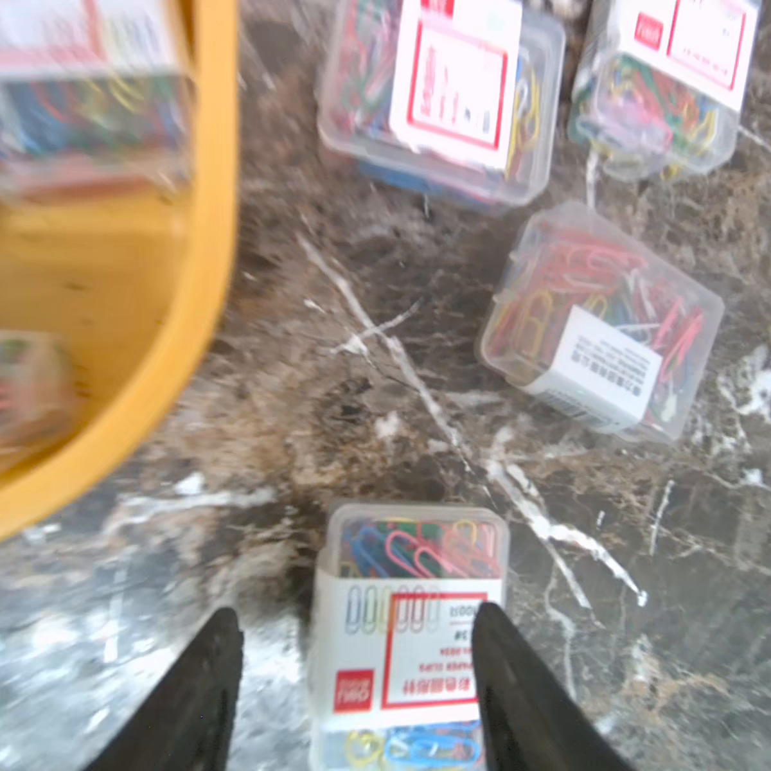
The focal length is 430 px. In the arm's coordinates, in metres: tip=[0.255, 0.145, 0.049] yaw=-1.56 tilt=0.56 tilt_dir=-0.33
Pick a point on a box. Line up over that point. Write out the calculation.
Box: at (409, 601)
Where the gripper would land: (346, 596)
Offset right in the image: about 0.017 m
Offset up in the image: about -0.003 m
Image right, in the arm's axes = (cos(yaw), sin(yaw)) = (cos(-1.56), sin(-1.56)) = (0.011, -1.000)
Image up, in the arm's axes = (-sin(yaw), cos(yaw)) = (1.000, 0.011)
Move = offset right * image right + offset up * image up = 0.017 * (0.011, -1.000) + (-0.003) * (1.000, 0.011) = (-0.003, -0.017) m
Goal = tip + move = (0.255, 0.145) + (-0.003, -0.017) = (0.252, 0.128) m
Distance to move = sqrt((-0.003)^2 + (-0.017)^2) = 0.017 m
Lined up to begin with (within 0.02 m)? 0.017 < 0.02, so yes
